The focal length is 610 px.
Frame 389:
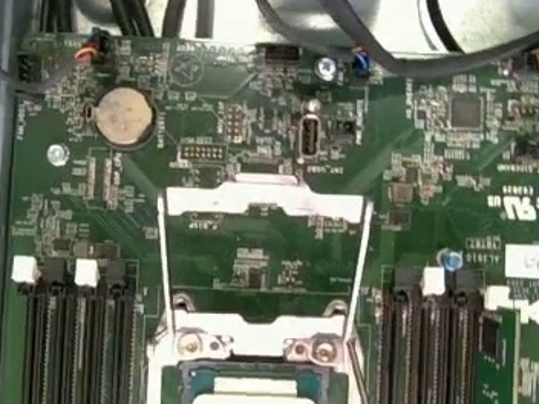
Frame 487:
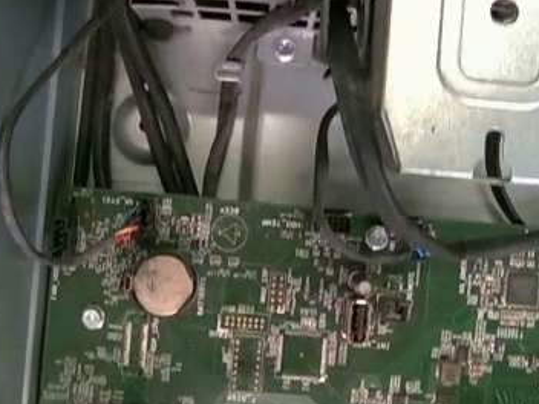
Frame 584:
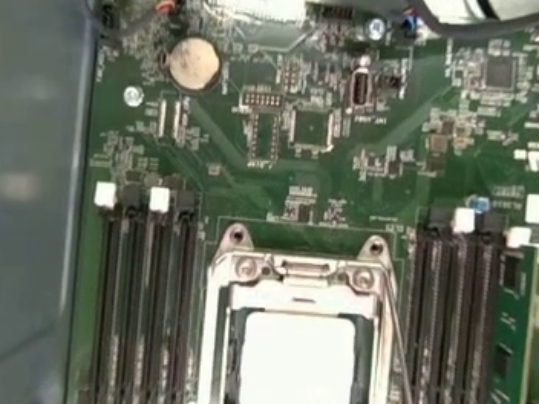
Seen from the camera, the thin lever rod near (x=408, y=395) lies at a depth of 242 mm.
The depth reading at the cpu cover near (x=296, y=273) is 238 mm.
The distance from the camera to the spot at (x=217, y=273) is 241 mm.
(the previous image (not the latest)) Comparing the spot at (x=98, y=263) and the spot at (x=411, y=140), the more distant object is the spot at (x=98, y=263).
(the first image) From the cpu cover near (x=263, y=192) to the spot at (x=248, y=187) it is 6 mm.
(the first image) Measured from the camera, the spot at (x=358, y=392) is 213 mm away.
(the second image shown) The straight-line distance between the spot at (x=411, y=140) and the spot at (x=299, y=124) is 98 mm.
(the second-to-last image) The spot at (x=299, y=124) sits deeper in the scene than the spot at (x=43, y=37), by 34 mm.
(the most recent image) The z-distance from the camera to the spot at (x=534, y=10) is 257 mm.
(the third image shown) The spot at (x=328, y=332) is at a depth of 236 mm.
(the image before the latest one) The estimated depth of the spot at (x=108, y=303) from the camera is 208 mm.
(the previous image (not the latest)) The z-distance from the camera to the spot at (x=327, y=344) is 209 mm.
